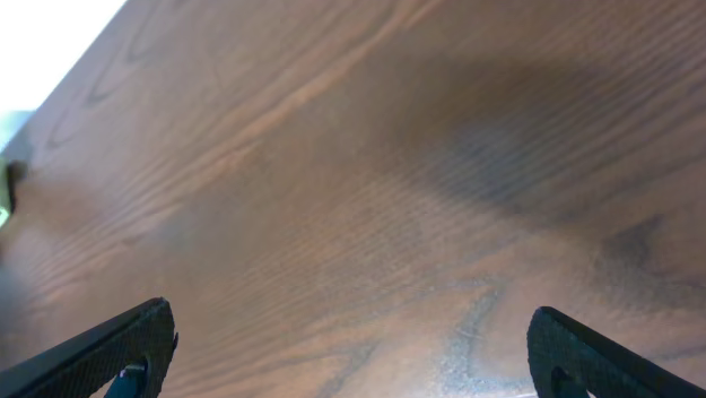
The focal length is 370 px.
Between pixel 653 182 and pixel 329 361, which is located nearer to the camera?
pixel 653 182

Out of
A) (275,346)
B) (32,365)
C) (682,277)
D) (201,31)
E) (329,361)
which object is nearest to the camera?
(32,365)

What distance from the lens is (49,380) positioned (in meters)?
0.06

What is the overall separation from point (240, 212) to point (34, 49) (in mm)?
511

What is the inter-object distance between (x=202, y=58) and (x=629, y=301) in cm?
39.8

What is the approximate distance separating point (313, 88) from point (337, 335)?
7.25 inches

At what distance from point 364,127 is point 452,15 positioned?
0.304ft

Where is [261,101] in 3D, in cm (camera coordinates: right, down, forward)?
(-7.9, -8.5, 31.6)

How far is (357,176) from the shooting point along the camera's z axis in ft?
0.83

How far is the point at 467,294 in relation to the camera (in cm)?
20.3

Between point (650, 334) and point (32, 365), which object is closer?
point (32, 365)

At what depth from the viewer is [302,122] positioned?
11.34 inches

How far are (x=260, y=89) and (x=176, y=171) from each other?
12.1cm

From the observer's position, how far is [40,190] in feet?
1.69

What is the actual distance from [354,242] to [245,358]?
4.89 inches

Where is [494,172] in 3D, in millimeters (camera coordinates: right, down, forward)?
(80, -15, 209)

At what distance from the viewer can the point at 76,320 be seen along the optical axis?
0.40 meters

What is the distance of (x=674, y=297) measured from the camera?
6.32 inches

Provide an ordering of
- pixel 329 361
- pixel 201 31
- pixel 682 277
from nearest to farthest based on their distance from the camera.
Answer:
pixel 682 277, pixel 329 361, pixel 201 31

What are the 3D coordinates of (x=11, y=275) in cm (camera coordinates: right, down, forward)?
(-48.2, 10.8, 50.8)

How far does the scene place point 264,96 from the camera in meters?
0.32

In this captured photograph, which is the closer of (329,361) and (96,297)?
(329,361)

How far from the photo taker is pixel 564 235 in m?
0.19
